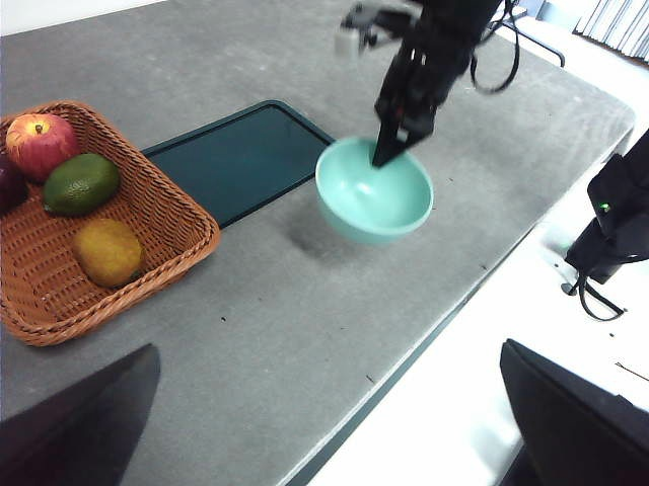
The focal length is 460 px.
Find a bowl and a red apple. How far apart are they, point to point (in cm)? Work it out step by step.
Bowl: at (372, 205), depth ≈ 53.9 cm
Red apple: at (42, 141), depth ≈ 48.1 cm
Gap in the image plane ≈ 35.4 cm
Depth gap = 53.9 - 48.1 = 5.8 cm
Total distance = √(gap in the image plane² + depth gap²) = √(35.4² + 5.8²) = 35.9 cm
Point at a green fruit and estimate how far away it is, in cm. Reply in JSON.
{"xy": [84, 181], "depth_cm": 47.9}
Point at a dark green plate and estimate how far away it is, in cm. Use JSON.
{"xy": [237, 162], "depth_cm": 61.8}
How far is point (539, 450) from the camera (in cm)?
10.3
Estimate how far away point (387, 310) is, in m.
0.506
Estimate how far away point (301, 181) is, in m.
0.617
